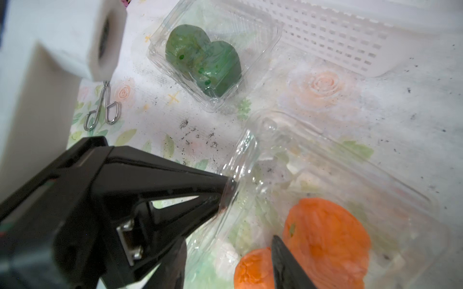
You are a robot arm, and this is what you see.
> distance left right from fingers to the white perforated basket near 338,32 (inches)?
4 in right.
> In image terms, is the container near 222,24 left of the end effector? Write 1 for yes and 0 for no.
1
> What is the forward (approach-axis) distance from the jaw tips to the container near 222,24 (inches)?
12 in.
> Would a 9 in advance of the TCP along its approach vector fall short of the white perforated basket? Write 1 for yes and 0 for no.
0
